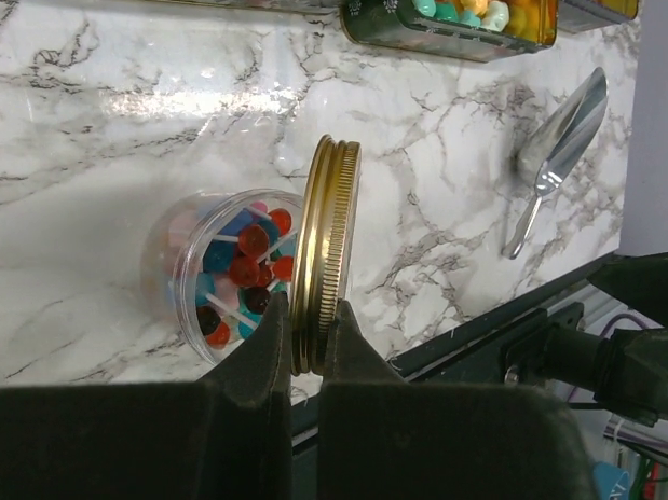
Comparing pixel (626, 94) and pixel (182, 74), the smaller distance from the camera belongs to pixel (182, 74).
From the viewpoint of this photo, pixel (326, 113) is 0.26 m away.
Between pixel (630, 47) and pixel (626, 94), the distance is 0.06 m.
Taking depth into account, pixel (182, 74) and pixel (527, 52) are 0.25 m apart.
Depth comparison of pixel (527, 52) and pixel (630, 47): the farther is pixel (630, 47).
